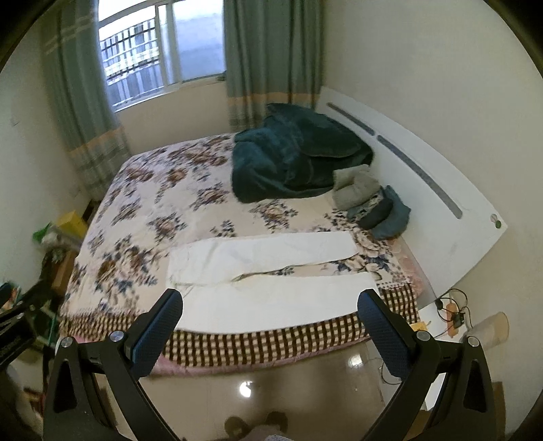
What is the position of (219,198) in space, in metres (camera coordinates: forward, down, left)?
(0.862, -0.114, 0.205)

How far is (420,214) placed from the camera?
0.601 m

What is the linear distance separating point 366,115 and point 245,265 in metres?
0.873

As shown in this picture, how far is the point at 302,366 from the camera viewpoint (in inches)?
27.12

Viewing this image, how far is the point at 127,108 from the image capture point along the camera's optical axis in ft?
3.838

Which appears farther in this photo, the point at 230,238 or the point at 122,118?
the point at 122,118

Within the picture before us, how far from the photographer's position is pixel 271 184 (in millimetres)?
799

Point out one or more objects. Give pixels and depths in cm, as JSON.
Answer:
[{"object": "white headboard", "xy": [425, 190], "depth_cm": 57.0}, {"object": "floral-covered bed", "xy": [162, 211], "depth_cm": 82.1}, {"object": "dark green blanket", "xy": [295, 159], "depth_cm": 76.7}]

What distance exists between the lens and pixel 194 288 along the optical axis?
1.884 ft

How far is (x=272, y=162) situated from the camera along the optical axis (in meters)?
0.823

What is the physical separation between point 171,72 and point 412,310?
1911 mm

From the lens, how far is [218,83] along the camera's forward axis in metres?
1.210

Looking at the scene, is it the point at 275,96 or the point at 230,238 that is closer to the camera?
the point at 230,238

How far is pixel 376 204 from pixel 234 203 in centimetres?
55.1

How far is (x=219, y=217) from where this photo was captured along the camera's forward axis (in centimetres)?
78.2

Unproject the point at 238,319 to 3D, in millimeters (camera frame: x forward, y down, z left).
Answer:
(512, 249, 78)

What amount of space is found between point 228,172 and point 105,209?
2.359 feet

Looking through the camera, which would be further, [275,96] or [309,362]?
[275,96]
